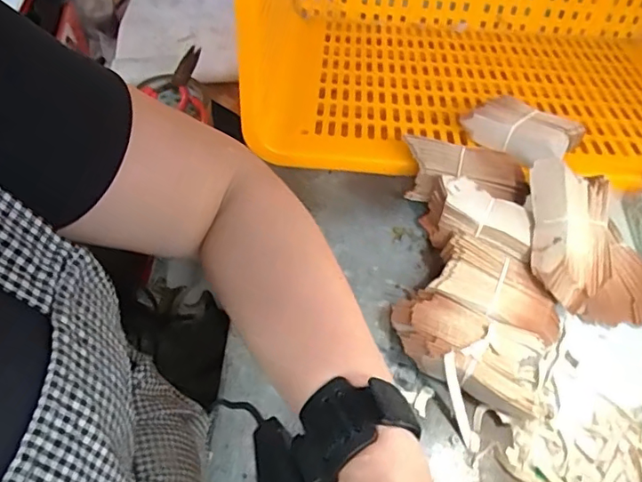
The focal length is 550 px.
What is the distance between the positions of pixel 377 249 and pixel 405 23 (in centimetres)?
46.5

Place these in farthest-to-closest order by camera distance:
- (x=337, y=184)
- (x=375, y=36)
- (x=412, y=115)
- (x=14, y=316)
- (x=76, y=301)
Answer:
(x=375, y=36) → (x=412, y=115) → (x=337, y=184) → (x=76, y=301) → (x=14, y=316)

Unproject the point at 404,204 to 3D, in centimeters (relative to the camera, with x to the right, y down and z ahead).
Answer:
(9.1, -4.0, 59.5)

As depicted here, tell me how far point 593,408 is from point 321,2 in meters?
0.683

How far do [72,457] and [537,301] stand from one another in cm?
41.5

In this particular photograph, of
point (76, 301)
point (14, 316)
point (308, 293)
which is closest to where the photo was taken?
point (14, 316)

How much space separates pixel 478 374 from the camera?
0.449m

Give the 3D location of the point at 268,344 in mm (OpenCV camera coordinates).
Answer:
(-29, 56, 297)

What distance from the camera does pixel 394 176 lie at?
61.3 centimetres

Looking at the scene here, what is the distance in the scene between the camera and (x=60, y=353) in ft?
0.673

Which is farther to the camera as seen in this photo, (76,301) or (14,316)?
(76,301)

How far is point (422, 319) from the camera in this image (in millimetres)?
475

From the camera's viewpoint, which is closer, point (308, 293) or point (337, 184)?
point (308, 293)

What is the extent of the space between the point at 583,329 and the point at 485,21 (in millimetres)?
541

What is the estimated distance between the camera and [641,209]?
57.5 centimetres

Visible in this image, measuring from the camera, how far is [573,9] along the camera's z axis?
840 mm

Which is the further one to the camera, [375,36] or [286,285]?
[375,36]

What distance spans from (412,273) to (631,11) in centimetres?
61.0

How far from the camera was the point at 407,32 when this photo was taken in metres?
0.845

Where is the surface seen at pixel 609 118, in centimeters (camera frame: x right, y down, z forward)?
(36.4, -15.4, 68.8)

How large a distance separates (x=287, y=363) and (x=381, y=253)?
0.958 ft

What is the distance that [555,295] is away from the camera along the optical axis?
485 millimetres

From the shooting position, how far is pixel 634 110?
0.707 metres
